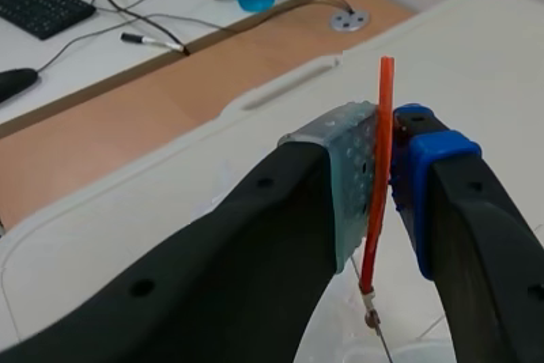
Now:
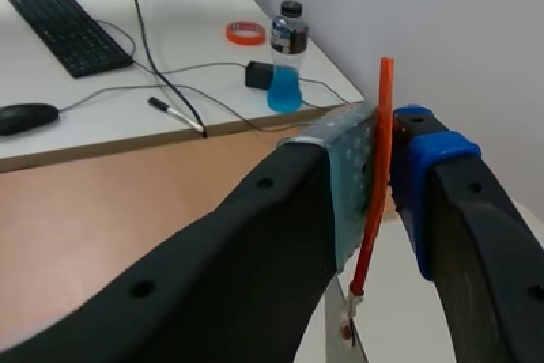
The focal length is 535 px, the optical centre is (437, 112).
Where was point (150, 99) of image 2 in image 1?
[122, 36]
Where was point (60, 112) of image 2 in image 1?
[38, 72]
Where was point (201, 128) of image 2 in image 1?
[181, 47]
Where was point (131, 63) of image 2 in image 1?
[93, 10]
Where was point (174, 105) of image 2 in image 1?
[148, 34]
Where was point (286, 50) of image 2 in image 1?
out of view
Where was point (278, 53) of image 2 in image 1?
out of view
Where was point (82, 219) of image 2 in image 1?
[90, 156]
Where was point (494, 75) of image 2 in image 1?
out of view
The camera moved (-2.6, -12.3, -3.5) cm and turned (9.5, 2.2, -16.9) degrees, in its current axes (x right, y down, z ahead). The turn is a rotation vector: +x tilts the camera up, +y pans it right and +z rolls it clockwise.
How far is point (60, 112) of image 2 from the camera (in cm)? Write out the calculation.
Match in image 1: (38, 72)
Lens distortion: too large to triangulate
Depth ≈ 92.5 cm
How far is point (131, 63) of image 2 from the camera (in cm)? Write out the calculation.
Match in image 1: (93, 10)
Lens distortion: too large to triangulate
Depth ≈ 108.4 cm
